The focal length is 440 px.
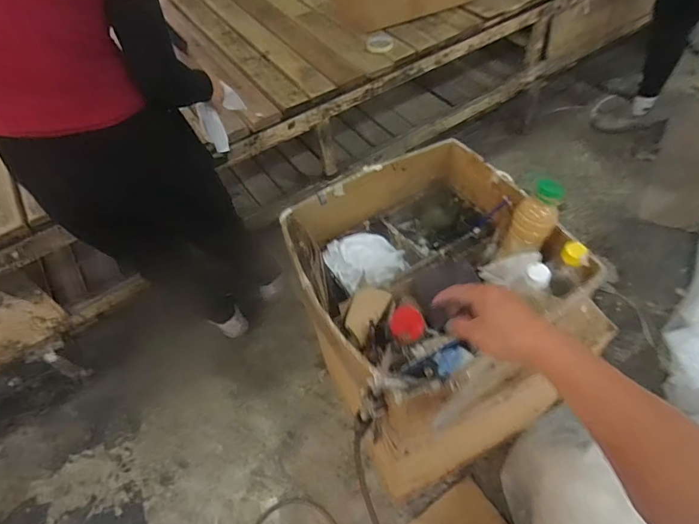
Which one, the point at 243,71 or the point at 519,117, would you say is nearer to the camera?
the point at 243,71

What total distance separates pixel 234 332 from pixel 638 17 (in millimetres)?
1997

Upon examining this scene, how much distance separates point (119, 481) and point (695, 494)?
140.4cm

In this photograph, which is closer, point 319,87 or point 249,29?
point 319,87

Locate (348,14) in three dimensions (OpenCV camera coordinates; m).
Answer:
(0.000, -0.864, 1.538)

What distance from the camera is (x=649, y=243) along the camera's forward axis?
154.7 cm

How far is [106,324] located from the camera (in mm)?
1498

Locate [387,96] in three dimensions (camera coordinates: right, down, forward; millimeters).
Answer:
(160, -681, 1806)

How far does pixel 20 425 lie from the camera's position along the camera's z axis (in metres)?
1.413

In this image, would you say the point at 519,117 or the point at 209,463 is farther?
the point at 519,117

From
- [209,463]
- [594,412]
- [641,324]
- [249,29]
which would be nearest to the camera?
[594,412]

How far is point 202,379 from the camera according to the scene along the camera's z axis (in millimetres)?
1407

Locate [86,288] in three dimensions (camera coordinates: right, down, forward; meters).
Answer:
(-0.877, 0.089, 1.516)

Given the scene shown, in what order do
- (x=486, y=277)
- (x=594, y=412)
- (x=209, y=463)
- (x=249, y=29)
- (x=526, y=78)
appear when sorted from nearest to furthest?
(x=594, y=412)
(x=486, y=277)
(x=209, y=463)
(x=249, y=29)
(x=526, y=78)

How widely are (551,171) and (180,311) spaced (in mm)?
1601

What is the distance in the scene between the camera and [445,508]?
45.13 inches

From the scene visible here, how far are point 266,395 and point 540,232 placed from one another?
1005 millimetres

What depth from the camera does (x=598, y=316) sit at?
758 millimetres

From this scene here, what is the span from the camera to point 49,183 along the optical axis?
0.925 metres

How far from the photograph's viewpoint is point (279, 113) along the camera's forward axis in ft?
4.265

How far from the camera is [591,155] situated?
181.0cm

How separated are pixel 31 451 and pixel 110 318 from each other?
1.421 ft

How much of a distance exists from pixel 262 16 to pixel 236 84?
46.5 cm
